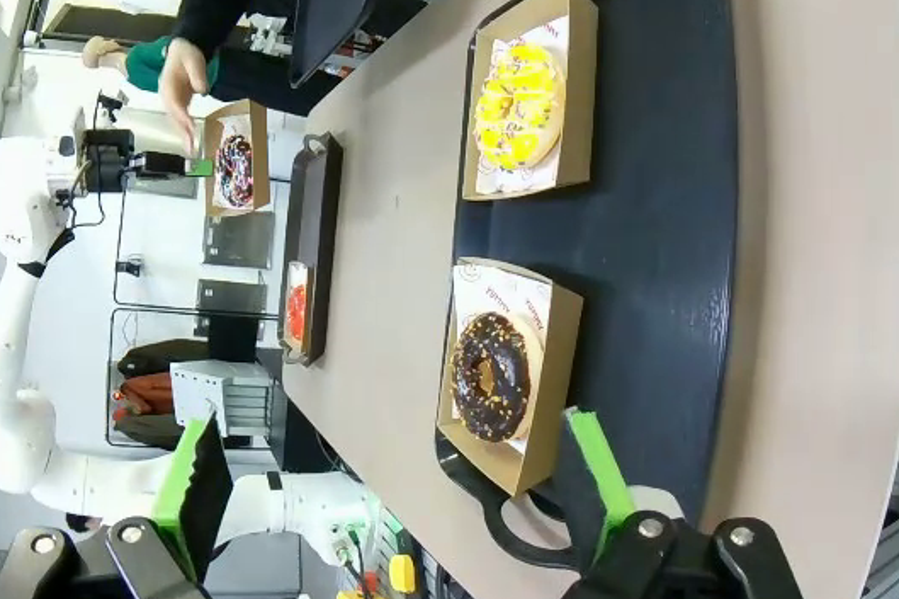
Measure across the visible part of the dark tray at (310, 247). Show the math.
True span ≈ 41.1 cm
Edge pixels: (298, 362), (319, 137)
Span in the image = √((319 - 298)² + (362 - 137)²) = 226 px
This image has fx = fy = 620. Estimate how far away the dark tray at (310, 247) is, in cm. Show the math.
Distance from the camera = focal length · true span / span in the image = 620 · 41.1 / 226 = 112.8 cm
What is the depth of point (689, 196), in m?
0.30
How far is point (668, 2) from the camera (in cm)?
32.3
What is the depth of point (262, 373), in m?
2.28
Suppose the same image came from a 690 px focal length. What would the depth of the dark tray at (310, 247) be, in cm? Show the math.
Distance from the camera = focal length · true span / span in the image = 690 · 41.1 / 226 = 125.5 cm
